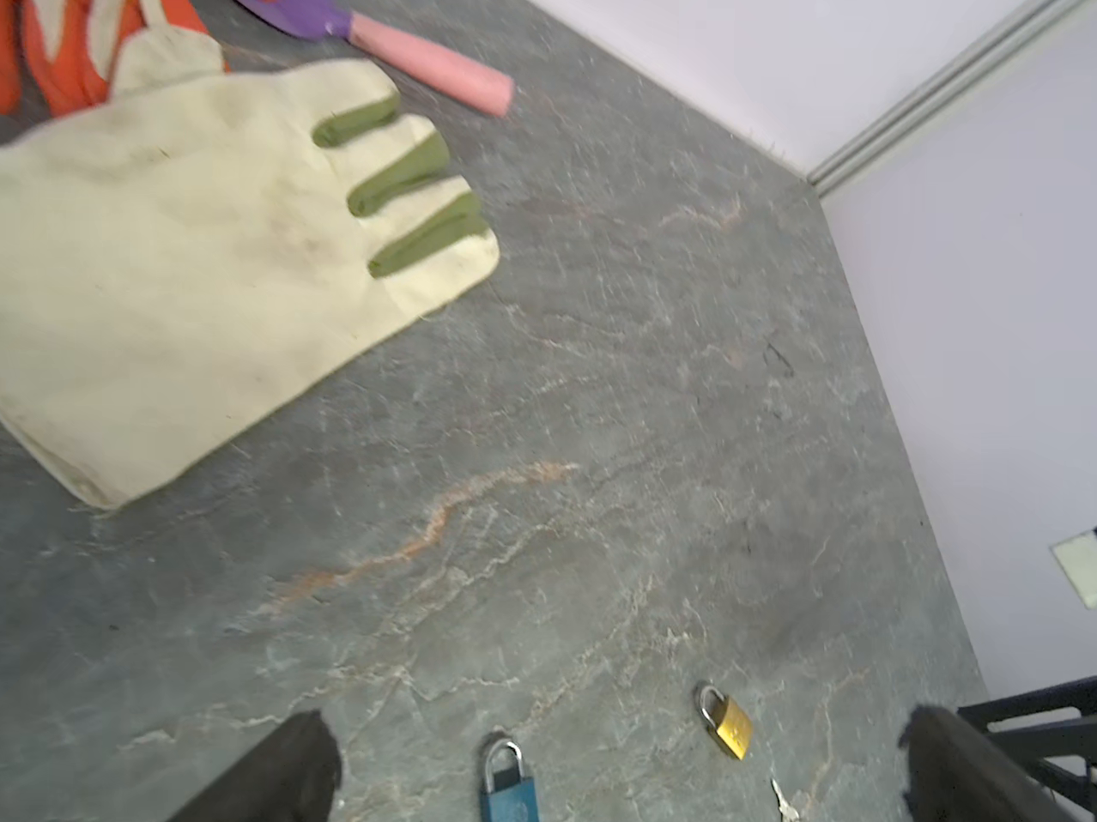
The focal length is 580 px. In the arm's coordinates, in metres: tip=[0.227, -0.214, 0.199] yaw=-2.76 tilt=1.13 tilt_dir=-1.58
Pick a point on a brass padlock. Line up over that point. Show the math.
Brass padlock: pixel (725, 720)
Spot straight below the gripper: (285, 769)
Error right in the picture ≈ 0.237 m
Error up in the picture ≈ 0.024 m
Picture right, in the arm's axes = (cos(yaw), sin(yaw)) = (cos(-2.76), sin(-2.76)) = (-0.928, -0.372)
Picture up, in the arm's axes = (-sin(yaw), cos(yaw)) = (0.372, -0.928)
Move = error right * picture right + error up * picture up = 0.237 * (-0.928, -0.372) + 0.024 * (0.372, -0.928) = (-0.211, -0.110) m
New position = tip + move = (0.227, -0.214) + (-0.211, -0.110) = (0.016, -0.324) m
Length of the move = sqrt((-0.211)^2 + (-0.110)^2) = 0.238 m
Lined up to begin with (within 0.02 m)? 0.238 >= 0.02, so no
